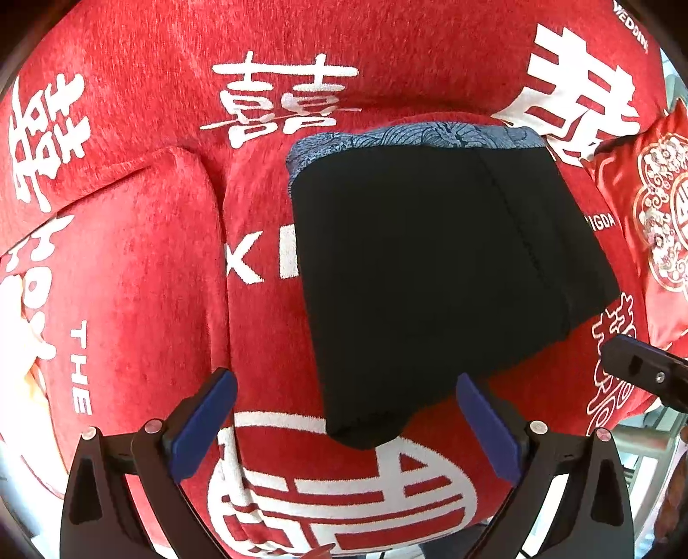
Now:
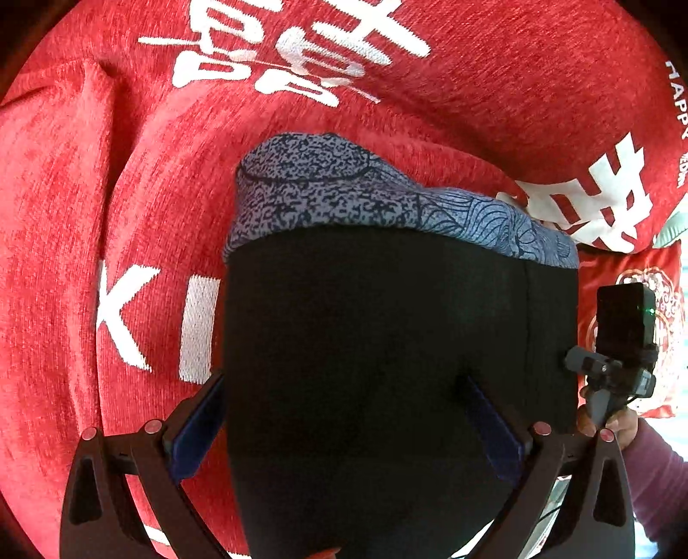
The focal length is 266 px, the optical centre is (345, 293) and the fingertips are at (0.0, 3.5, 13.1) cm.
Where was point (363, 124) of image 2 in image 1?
[355, 126]
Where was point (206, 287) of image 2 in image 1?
[289, 229]
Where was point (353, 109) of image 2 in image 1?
[347, 121]
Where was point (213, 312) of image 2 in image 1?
[294, 238]
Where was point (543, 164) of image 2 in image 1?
[491, 91]
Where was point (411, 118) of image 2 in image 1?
[386, 109]
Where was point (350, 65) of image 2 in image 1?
[327, 98]
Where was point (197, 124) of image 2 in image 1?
[260, 162]
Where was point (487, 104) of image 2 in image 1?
[412, 77]
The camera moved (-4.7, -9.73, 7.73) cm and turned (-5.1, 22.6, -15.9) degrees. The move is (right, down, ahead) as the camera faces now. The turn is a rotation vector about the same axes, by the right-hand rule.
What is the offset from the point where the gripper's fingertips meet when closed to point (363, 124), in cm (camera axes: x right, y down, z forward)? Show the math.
In image 1: (355, 126)
Lens distortion: too large to triangulate
Depth ~ 17.1 cm
Right of the camera ~ 1.4 cm
Down from the camera ~ -12.7 cm
From the fingertips = (right, down, depth) - fingertips = (1.4, -12.7, 17.1) - (0.0, 3.5, 13.1) = (1.4, -16.2, 4.0) cm
Is that point where the fingertips would close? no
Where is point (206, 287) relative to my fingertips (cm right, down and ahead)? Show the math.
In image 1: (289, 229)
Lens distortion: large, but it has little effect on this depth
Corrected for the turn = (289, 229) rotated by (5.1, -22.6, 15.9) degrees = (190, 158)
Shift in y = 158 - 287 = -129 px
Pixels from centre = 158 - 293 = -135 px
Depth = (focal length * move down - pixels from centre * move ahead) / shift = (266 * (-9.73) - (-135) * 7.73) / (-129) = (-2588.18 - (-1043.55)) / (-129) = -1544.63 / (-129) = 12.0 cm
Right of the camera ~ -7.0 cm
Down from the camera ~ -0.3 cm
From the fingertips = (right, down, depth) - fingertips = (-7.0, -0.3, 12.0) - (0.0, 3.5, 13.1) = (-7.0, -3.8, -1.1) cm
Is that point where the fingertips would close? no
